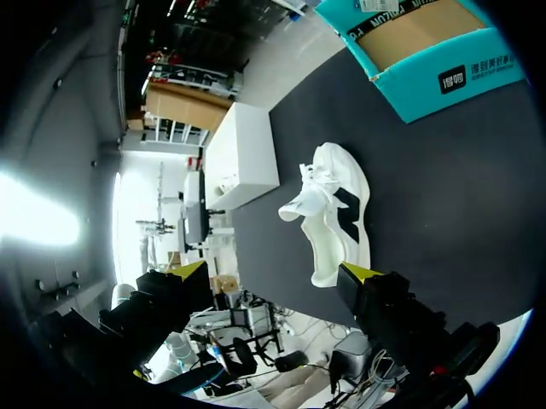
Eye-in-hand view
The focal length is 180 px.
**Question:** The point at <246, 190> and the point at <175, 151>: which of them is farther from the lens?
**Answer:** the point at <175, 151>

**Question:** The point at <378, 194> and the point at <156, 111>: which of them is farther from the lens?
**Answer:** the point at <156, 111>

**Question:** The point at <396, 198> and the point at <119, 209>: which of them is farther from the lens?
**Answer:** the point at <119, 209>

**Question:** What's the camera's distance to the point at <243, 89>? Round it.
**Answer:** approximately 2.7 meters

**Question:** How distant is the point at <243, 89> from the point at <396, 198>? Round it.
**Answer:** approximately 3.2 meters

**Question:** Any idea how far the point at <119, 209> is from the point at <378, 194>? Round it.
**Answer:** approximately 5.0 meters

